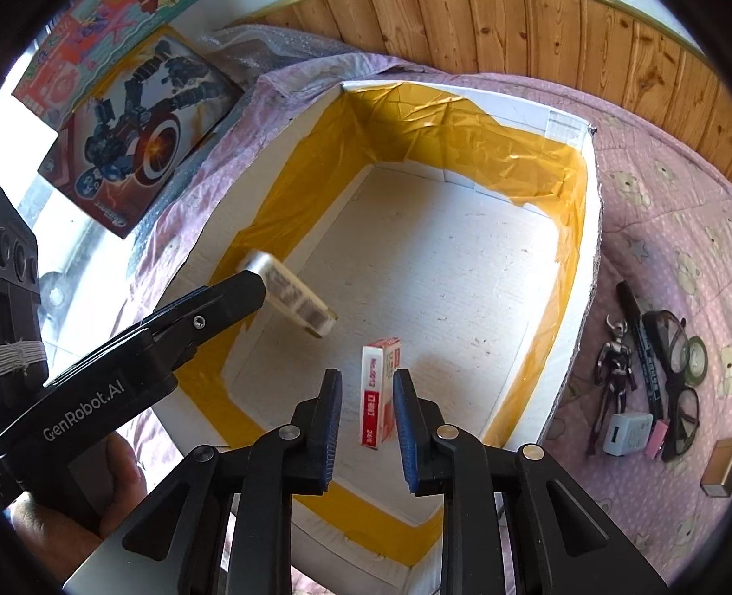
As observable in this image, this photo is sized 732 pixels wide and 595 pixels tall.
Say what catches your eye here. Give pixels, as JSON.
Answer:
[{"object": "quilt", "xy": [669, 507]}, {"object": "toy figurine", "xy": [616, 363]}, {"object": "tape roll", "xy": [697, 360]}, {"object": "small brown box", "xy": [720, 467]}, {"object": "white charger", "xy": [627, 435]}, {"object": "pink eraser", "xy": [657, 439]}]

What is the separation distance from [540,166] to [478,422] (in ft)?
0.70

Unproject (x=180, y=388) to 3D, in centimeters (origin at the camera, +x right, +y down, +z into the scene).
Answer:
(-13.8, 6.7, 17.2)

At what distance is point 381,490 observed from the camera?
18.4 centimetres

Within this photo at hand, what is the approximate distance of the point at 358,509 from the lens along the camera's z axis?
15.2 centimetres

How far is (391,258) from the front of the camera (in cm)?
26.4

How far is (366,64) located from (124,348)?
0.60 metres

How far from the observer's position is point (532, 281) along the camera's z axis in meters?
0.22

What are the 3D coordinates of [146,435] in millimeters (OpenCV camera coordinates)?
(-286, 178, 258)

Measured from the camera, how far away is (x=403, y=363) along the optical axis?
0.22 m

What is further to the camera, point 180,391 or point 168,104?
point 168,104

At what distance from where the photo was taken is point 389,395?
17.4 centimetres

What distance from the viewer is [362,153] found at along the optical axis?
0.29 metres

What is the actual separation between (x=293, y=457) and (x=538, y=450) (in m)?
0.07

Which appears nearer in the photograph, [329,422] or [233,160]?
[329,422]

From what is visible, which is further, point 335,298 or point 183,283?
point 335,298

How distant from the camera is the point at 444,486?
0.07m

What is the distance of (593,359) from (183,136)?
2.538 ft
